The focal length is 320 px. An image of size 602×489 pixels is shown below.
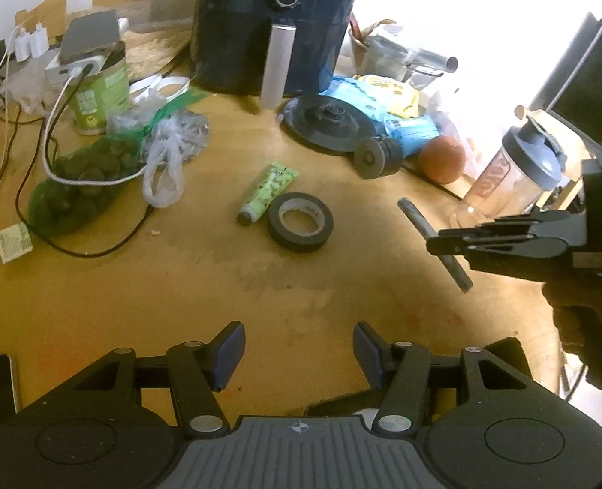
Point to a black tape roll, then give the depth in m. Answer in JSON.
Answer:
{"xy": [300, 222], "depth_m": 0.343}

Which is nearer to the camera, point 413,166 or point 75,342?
point 75,342

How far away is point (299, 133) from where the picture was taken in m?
0.415

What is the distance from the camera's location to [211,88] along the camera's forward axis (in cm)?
44.5

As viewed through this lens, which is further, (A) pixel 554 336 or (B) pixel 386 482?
(A) pixel 554 336

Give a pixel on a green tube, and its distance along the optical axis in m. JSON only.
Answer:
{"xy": [269, 191], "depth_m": 0.337}

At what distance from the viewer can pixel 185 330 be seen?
0.829 ft

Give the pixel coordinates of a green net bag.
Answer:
(82, 202)

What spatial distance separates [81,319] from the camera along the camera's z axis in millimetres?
229

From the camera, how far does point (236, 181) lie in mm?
358

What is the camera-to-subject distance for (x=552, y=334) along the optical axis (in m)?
0.352

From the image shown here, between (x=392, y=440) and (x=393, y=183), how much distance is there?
40.8cm

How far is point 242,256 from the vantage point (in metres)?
0.306

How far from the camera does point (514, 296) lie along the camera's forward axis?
1.234 ft

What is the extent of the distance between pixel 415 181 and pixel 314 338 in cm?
28.8

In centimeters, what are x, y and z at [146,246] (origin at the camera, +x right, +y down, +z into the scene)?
(-15.0, 0.1, 28.6)

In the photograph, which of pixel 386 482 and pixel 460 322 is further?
pixel 460 322

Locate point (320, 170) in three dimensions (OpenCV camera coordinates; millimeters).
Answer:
(24, -95, 402)

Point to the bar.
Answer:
(414,215)

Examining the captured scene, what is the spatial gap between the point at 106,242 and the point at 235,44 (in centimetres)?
31.6

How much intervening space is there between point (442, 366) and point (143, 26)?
70.8cm
